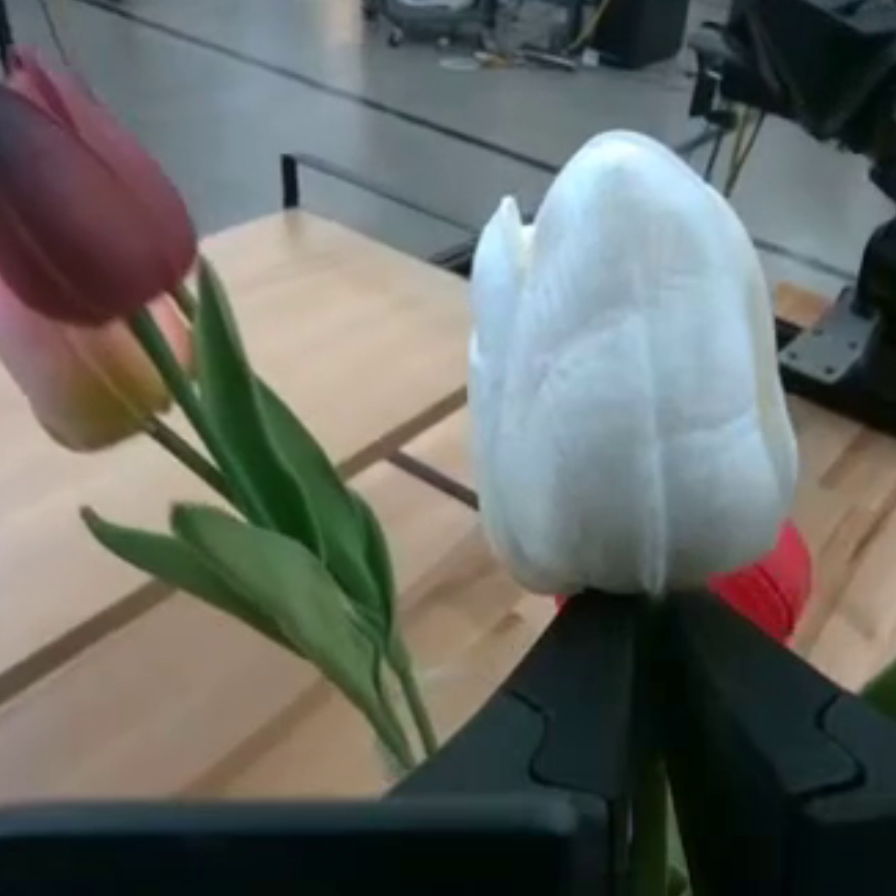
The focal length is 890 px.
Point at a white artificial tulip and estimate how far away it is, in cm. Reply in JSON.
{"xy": [639, 454], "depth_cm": 9.2}
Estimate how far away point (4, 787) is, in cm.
38.3
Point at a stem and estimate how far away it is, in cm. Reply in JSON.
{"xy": [166, 438], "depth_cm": 19.8}
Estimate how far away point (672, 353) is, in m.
0.093
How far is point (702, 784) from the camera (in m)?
0.080
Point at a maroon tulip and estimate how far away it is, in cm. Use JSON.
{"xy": [81, 229], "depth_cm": 15.0}
